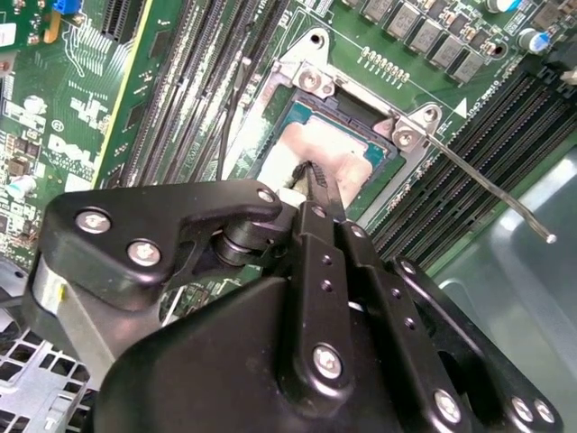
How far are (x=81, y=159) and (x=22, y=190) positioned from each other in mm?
34

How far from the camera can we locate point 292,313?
0.077m

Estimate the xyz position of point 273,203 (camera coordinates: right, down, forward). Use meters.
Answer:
(-0.004, -0.003, 0.114)

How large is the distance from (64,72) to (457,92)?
0.538 feet

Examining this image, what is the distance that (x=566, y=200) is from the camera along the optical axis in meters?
0.154

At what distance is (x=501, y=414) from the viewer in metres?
0.079

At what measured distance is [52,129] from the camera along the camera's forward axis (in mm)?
163

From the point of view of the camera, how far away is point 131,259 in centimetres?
7.0

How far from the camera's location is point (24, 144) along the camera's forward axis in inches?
6.53

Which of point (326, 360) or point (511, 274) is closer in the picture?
point (326, 360)

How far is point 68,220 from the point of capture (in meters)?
0.070

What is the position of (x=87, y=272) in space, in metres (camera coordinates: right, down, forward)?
(-0.039, 0.012, 0.069)

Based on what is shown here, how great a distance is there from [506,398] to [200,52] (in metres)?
0.148

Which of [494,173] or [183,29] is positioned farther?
[494,173]

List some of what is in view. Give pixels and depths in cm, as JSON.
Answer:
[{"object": "release lever", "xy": [487, 186], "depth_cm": 11.3}, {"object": "cpu", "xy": [352, 163], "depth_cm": 15.7}]

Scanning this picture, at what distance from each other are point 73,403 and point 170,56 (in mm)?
224

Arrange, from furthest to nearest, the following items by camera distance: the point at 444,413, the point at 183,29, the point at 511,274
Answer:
the point at 511,274 > the point at 183,29 > the point at 444,413

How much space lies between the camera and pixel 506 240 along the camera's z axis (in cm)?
17.1
